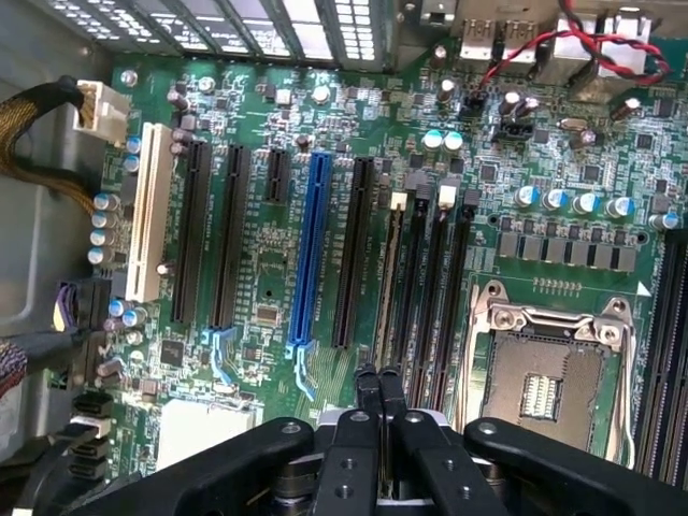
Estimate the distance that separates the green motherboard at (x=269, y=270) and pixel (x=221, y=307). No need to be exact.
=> Just about 3 cm.
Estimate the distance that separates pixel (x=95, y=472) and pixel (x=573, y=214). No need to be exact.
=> Just about 27 cm.
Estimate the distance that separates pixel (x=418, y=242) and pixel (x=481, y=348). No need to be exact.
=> Just about 6 cm.
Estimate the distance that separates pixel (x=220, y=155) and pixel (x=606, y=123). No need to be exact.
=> Just about 18 cm.
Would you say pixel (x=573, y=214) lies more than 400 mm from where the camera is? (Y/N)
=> N
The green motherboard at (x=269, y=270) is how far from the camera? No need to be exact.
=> About 21 cm.
